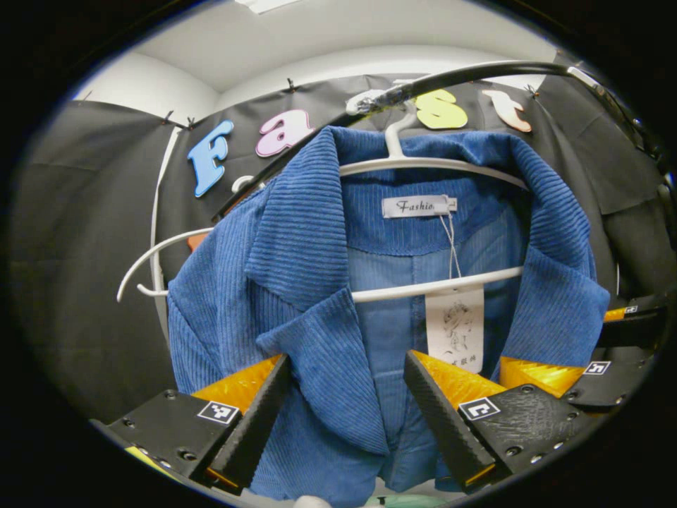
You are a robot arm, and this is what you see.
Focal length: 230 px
The distance between the camera and the blue corduroy jacket at pixel [293, 268] comes out to 0.11 meters.
The camera depth at pixel [282, 289] is 0.11 meters.
distance from pixel [295, 262] to pixel [464, 120] is roughly 0.79 meters
The distance between the lens and pixel [464, 120] is 0.53 meters.
